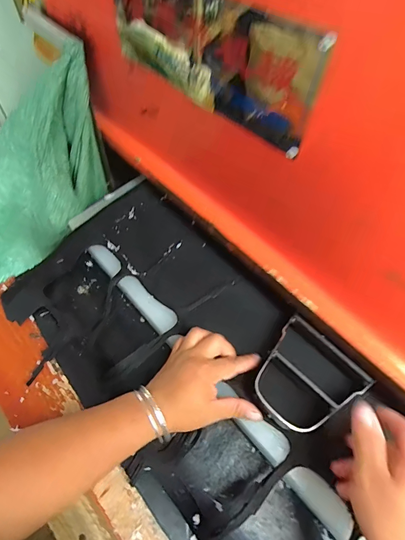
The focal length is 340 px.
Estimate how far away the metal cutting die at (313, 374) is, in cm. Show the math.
Edge pixels: (286, 323), (365, 393)
Physical size ≈ 12.2 cm
Apparent size = √((365 - 286)² + (393 - 323)²) = 106 px
Distance = focal length × physical size / apparent size = 340 × 12.2 / 106 = 39.1 cm
